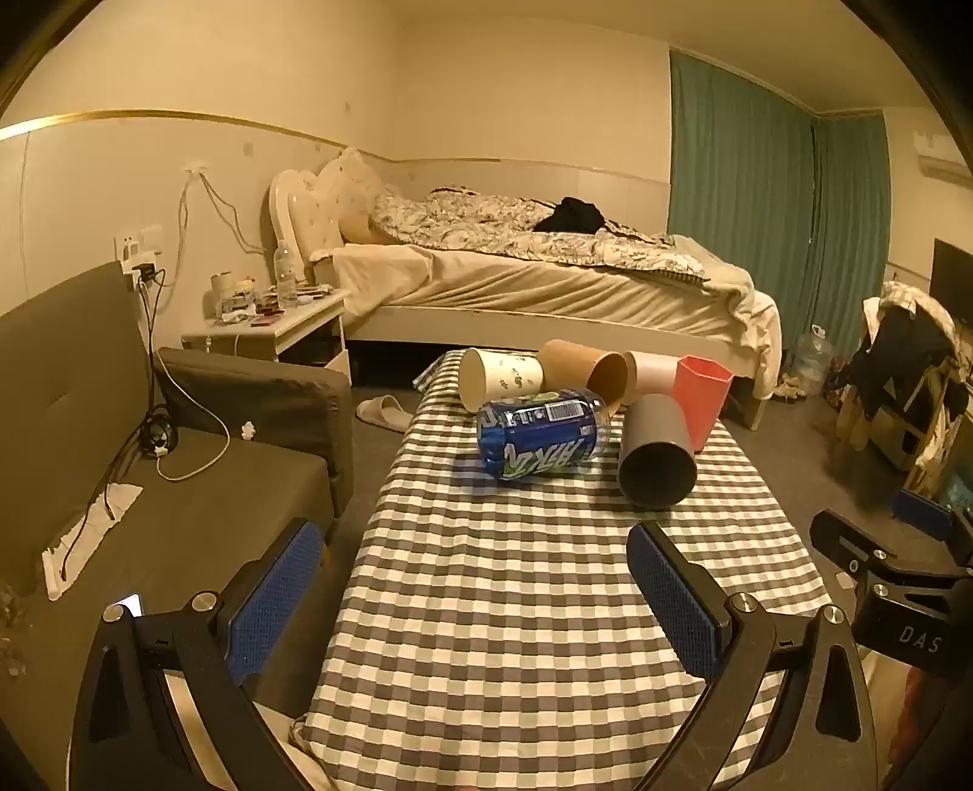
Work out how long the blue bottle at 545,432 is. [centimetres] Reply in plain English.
About 11.9 cm.
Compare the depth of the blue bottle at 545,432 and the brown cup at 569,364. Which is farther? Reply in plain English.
The brown cup is deeper.
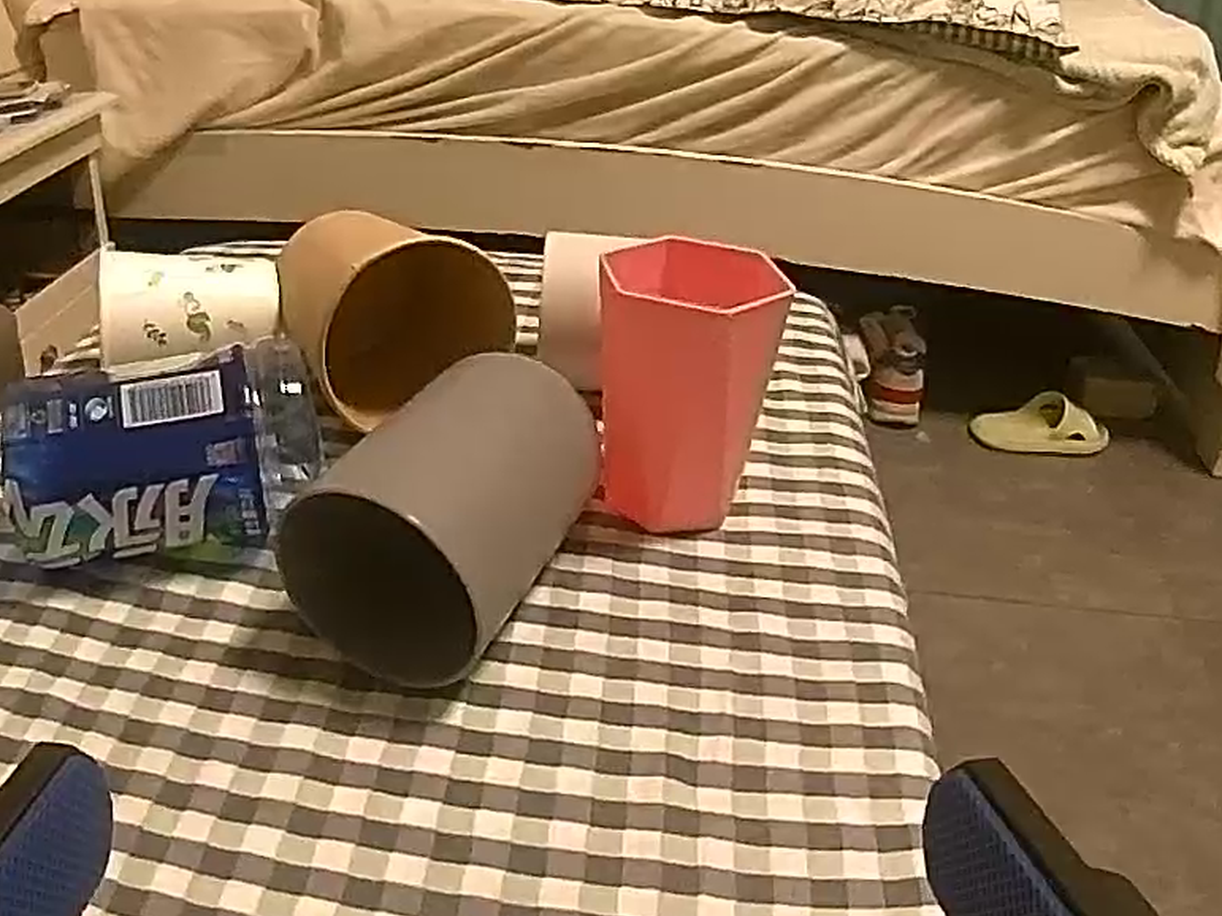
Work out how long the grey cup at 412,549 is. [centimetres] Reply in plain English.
About 11.4 cm.
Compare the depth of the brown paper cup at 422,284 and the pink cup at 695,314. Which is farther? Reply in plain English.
The brown paper cup is deeper.
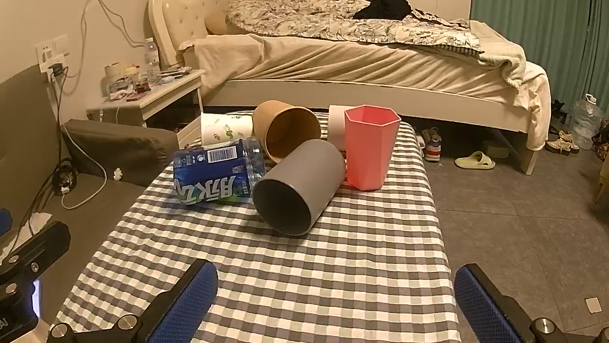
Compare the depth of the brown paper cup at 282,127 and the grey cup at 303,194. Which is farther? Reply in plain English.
The brown paper cup is deeper.
